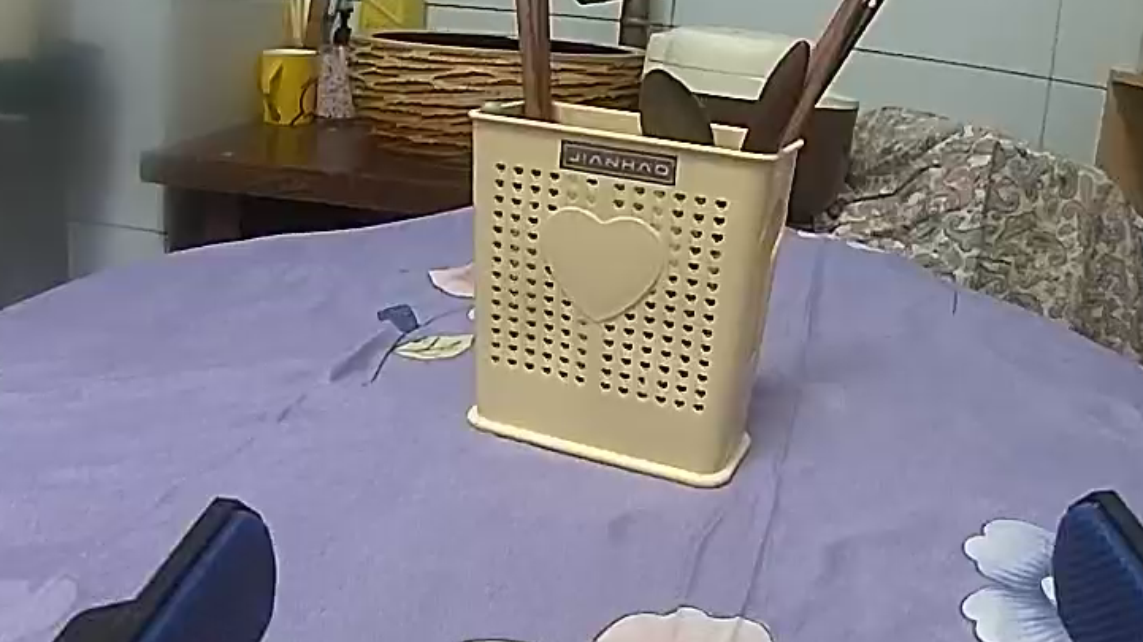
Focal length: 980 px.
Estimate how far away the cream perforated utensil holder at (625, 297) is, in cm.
45.1
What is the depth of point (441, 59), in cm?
103.9
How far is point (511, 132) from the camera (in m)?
0.426
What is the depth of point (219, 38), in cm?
121.6
